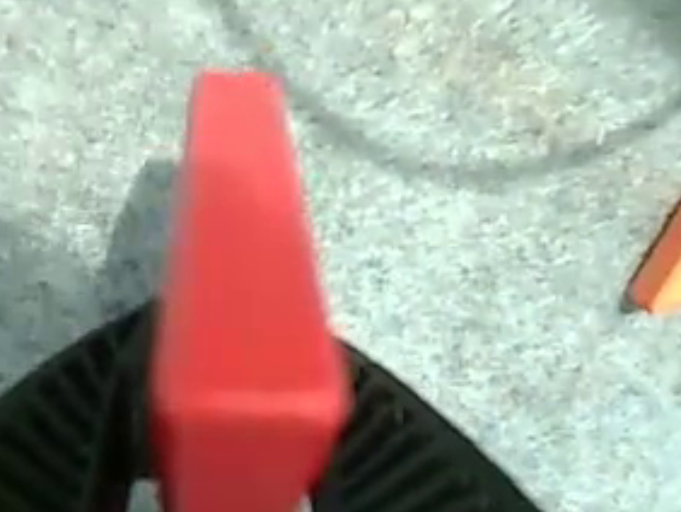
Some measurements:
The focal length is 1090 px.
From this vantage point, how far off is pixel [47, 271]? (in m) It's roughly 0.160m from the lens.
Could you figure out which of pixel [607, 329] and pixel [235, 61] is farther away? That's pixel [607, 329].
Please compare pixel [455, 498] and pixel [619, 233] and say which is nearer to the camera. Closer: pixel [455, 498]
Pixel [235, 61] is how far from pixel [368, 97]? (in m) Straight line: 0.021m.
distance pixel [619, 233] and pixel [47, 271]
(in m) Around 0.089m, point to point.
